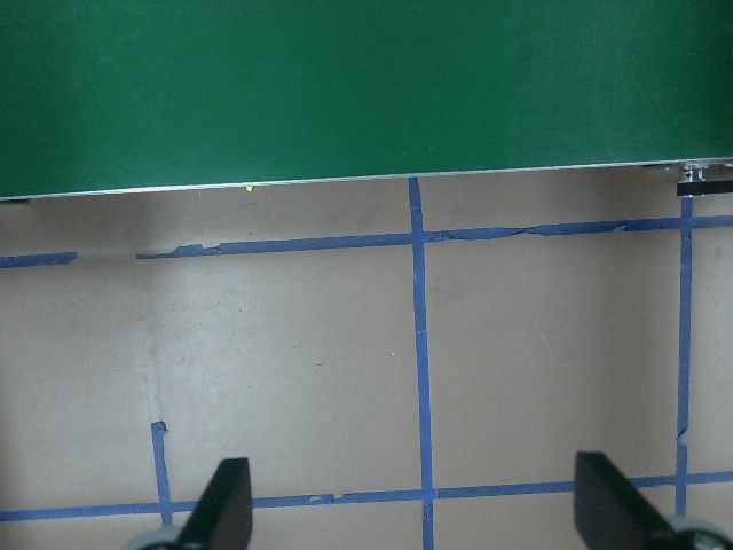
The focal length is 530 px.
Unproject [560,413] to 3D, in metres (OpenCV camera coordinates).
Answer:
(0.176, 0.129, 0.491)

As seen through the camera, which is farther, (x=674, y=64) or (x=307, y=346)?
(x=307, y=346)

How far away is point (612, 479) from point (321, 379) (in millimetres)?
377

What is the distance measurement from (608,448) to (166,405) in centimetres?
41.4

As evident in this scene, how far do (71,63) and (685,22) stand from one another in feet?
1.465

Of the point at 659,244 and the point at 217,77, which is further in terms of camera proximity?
the point at 659,244

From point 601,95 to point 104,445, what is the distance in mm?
519

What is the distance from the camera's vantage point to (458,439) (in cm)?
49.4

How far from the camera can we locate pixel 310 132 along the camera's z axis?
0.388 meters

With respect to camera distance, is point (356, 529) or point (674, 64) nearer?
point (674, 64)

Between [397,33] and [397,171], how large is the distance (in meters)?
0.098

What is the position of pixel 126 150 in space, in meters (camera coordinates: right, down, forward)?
(-0.180, -0.091, 0.389)

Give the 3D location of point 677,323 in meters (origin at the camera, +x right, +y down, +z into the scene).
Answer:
(0.279, 0.045, 0.482)

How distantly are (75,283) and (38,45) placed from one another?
199mm

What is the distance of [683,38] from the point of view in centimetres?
38.4

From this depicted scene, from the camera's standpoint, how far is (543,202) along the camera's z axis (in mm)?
468

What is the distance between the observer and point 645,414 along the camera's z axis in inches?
19.36

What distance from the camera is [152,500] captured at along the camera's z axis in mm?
500

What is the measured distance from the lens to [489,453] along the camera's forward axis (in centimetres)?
49.6

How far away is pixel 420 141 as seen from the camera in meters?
0.389

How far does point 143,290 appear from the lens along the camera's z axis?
476 millimetres
